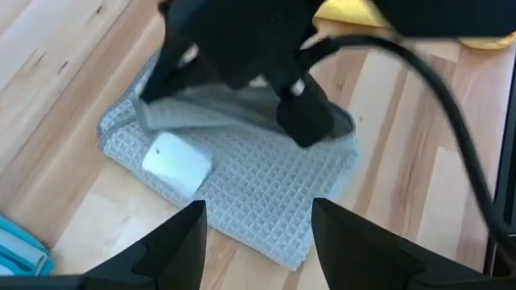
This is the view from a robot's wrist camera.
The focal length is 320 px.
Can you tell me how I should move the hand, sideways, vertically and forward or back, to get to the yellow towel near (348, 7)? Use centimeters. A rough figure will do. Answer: 11 centimeters to the right; 9 centimeters up; 26 centimeters forward
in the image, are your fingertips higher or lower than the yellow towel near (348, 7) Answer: lower
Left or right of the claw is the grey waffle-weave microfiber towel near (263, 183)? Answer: right
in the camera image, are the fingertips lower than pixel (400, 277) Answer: no
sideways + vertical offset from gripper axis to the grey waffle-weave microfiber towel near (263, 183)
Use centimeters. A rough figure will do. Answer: 2 centimeters to the right; 5 centimeters down
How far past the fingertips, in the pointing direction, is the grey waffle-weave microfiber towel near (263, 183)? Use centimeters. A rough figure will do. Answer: roughly 14 centimeters
